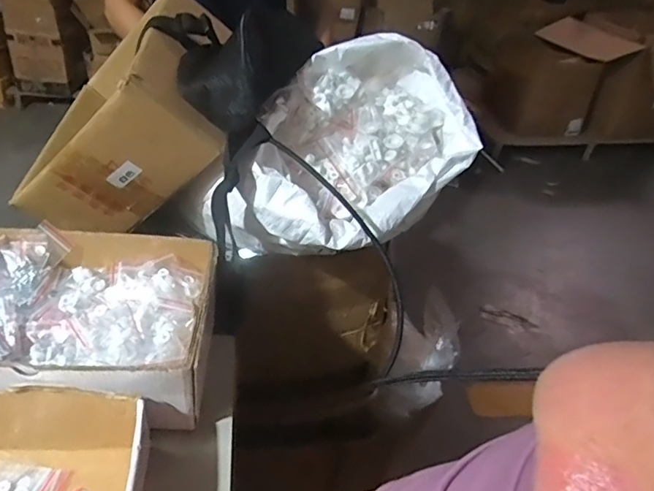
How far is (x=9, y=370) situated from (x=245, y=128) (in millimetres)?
291

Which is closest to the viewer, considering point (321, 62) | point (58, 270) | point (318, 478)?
point (58, 270)

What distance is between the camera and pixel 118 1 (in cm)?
87.3

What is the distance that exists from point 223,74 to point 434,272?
5.025 ft

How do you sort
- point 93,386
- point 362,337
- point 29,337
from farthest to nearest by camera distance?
point 362,337
point 29,337
point 93,386

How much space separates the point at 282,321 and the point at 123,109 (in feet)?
1.015

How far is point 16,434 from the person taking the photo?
40.6 centimetres

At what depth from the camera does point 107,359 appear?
43.7 centimetres

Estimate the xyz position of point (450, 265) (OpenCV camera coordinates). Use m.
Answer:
(0.465, 0.073, 1.941)

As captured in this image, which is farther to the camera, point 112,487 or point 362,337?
point 362,337

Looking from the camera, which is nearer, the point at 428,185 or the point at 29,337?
the point at 29,337

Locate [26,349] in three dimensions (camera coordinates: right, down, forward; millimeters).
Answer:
(-269, 93, 438)

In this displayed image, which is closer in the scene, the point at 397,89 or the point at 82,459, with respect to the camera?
the point at 82,459

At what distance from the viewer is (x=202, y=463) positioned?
1.426 feet

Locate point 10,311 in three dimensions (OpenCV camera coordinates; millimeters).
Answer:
(-294, 61, 450)

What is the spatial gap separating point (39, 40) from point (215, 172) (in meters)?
2.376

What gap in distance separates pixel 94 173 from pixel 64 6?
7.384 feet

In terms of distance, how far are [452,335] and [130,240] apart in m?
0.611

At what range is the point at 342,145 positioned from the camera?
583 millimetres

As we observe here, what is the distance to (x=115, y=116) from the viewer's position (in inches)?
18.89

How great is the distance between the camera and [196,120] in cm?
52.6

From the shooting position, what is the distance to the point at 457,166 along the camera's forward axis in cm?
57.2

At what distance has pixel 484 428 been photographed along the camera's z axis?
4.670 ft
